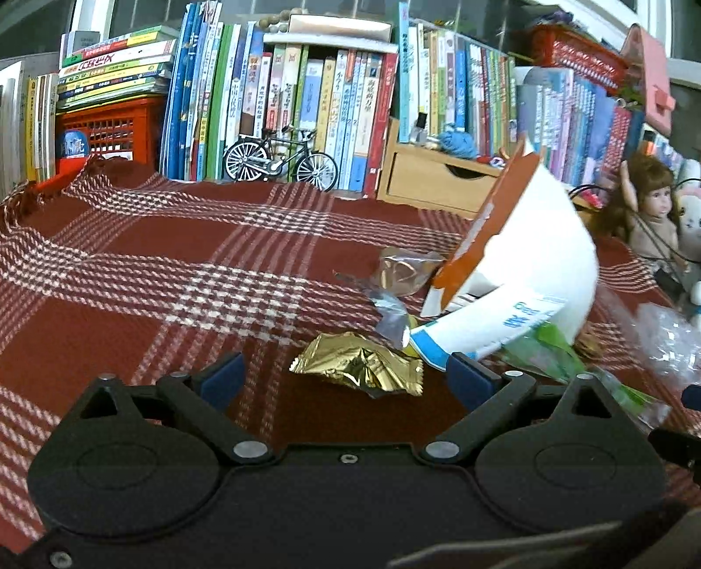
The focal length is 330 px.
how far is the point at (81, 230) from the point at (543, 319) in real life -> 17 in
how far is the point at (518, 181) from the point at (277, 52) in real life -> 17 in
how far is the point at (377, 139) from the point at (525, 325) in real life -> 15 in
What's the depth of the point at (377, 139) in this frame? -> 19 in
